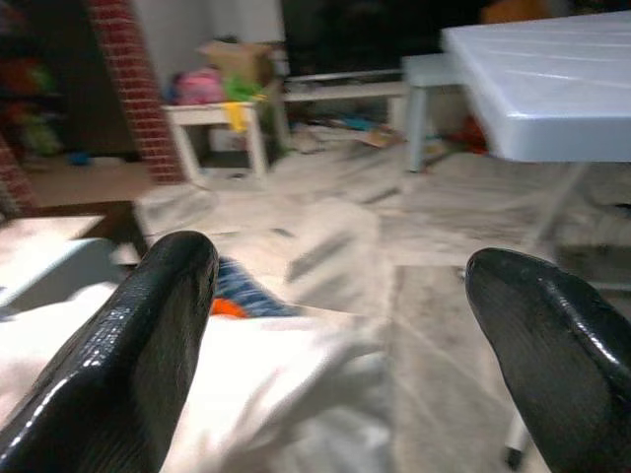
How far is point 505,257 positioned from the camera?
0.090 metres

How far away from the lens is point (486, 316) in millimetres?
94

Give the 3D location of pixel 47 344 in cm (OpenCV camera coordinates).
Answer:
(-15.9, 6.4, 23.4)

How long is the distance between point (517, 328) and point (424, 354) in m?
1.048

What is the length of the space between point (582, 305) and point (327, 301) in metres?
1.213

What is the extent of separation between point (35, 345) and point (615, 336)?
0.904 ft

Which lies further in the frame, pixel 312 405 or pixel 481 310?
pixel 312 405

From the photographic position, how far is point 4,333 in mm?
239

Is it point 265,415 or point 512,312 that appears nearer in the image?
point 512,312

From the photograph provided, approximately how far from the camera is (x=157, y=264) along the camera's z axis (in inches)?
3.03

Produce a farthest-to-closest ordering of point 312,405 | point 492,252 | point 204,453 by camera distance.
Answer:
1. point 312,405
2. point 204,453
3. point 492,252

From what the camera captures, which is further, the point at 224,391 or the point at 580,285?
the point at 224,391

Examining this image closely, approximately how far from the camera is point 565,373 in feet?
0.214

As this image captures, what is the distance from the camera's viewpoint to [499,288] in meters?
0.087

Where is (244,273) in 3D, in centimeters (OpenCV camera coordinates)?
(-8.3, 4.2, 44.7)

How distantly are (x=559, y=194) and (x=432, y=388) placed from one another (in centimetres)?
53.3

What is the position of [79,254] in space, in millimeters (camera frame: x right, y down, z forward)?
(-285, 22, 476)

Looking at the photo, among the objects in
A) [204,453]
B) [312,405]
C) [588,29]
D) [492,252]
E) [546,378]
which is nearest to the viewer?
[546,378]

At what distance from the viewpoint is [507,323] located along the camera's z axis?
8.3 cm

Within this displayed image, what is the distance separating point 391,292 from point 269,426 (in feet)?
3.627

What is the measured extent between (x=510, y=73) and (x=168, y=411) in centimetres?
59.0

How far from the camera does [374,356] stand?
0.895 feet

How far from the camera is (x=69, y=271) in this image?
0.462 meters
